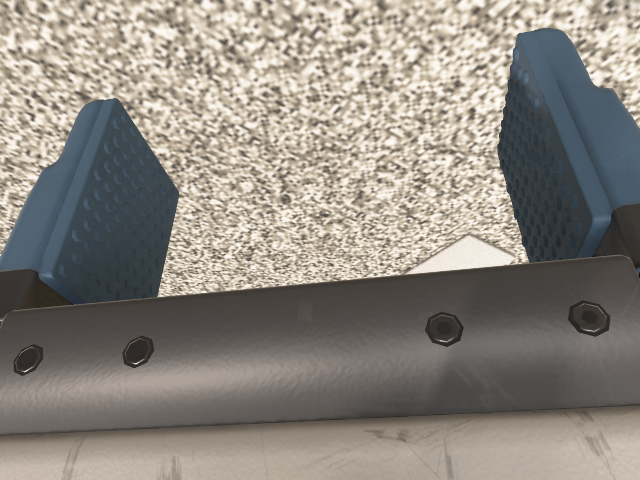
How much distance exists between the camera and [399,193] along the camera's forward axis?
1.858ft

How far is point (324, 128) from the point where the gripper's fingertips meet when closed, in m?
0.364

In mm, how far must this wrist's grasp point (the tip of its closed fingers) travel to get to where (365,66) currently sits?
322

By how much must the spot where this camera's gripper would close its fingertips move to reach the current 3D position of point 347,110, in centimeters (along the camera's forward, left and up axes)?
(33.6, -2.7, 9.5)

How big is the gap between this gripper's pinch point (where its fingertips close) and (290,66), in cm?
32.1

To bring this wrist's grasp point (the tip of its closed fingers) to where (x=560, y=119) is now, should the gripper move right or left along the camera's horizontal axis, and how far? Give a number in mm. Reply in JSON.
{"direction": "right", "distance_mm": 45}

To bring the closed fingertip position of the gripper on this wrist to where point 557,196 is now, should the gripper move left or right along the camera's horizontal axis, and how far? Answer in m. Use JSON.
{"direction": "right", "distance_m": 0.045}

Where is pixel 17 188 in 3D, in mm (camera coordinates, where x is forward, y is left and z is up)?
(558, 352, 60)

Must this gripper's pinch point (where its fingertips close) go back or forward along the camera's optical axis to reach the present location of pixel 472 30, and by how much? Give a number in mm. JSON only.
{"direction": "forward", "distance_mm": 267}

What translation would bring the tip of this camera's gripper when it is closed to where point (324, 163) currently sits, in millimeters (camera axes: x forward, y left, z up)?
(396, -5, 53)

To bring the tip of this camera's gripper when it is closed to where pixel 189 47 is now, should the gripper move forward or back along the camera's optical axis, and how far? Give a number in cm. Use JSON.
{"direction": "forward", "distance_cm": 28.0}

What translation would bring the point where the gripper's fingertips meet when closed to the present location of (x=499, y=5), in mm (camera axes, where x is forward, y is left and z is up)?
(250, -142, 154)

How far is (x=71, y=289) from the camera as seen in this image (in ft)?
0.313

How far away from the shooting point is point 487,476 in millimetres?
52

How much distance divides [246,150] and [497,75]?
255 mm

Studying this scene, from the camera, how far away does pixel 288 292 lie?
0.230 ft

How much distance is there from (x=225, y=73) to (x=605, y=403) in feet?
1.400

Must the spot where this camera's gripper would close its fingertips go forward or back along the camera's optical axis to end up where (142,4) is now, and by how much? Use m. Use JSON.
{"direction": "forward", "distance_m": 0.249}

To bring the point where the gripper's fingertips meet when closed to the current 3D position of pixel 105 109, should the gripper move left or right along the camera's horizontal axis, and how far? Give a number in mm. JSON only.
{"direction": "left", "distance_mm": 52}

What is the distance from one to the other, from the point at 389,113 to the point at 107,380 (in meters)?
0.435
